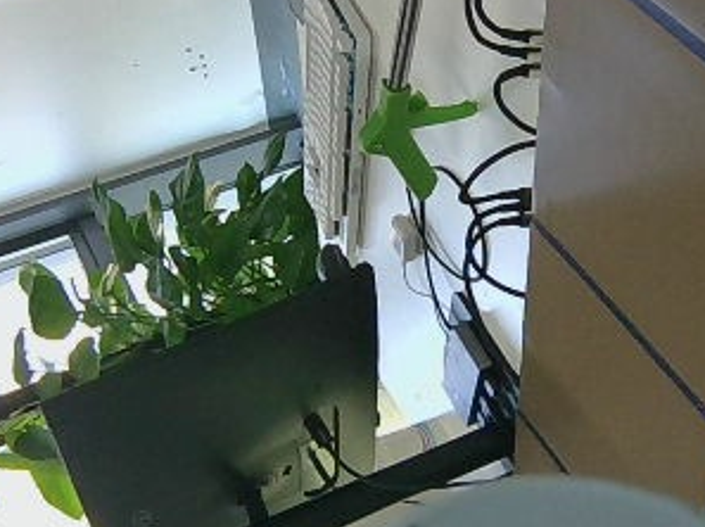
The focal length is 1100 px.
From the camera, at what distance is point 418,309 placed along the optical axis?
4.474 feet

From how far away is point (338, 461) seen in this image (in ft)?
3.939

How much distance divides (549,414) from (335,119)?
1.718ft

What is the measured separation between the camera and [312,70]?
135.4 cm

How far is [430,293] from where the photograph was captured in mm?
1303

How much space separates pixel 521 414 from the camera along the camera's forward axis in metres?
0.993

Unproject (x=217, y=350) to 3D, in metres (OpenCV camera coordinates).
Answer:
(-0.119, 0.077, 0.998)

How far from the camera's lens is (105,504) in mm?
1071

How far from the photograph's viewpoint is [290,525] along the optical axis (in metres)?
1.162

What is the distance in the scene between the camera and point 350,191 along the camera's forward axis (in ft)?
4.719

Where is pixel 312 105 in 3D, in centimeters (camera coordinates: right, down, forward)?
(-5.1, -20.2, 141.2)

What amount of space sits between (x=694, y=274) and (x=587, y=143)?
0.119m

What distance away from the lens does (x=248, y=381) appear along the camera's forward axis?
3.429 ft

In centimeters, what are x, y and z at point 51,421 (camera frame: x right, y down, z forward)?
(-25.1, 13.3, 96.2)
